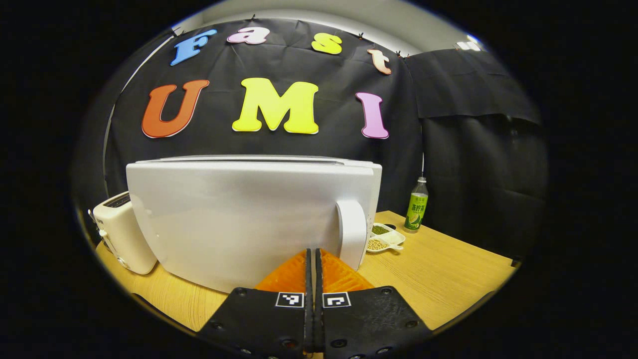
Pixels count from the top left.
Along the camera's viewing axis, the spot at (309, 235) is 6.2 inches out.
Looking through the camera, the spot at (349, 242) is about 5.3 inches away.
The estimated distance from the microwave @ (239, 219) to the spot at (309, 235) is 2.9 inches.
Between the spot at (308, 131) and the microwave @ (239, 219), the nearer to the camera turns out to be the microwave @ (239, 219).
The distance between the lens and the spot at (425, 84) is 28.1 inches.
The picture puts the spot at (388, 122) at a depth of 30.2 inches.
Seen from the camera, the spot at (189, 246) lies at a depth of 5.1 inches.
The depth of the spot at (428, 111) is 30.2 inches.
